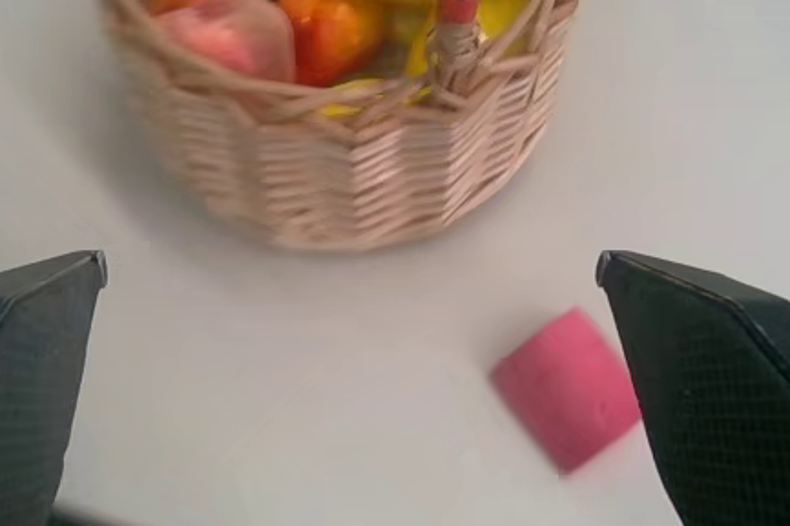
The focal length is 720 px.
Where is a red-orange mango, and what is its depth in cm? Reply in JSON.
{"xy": [327, 21], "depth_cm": 31.4}
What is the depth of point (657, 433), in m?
0.088
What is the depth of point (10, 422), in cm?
7.1
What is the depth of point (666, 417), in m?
0.085
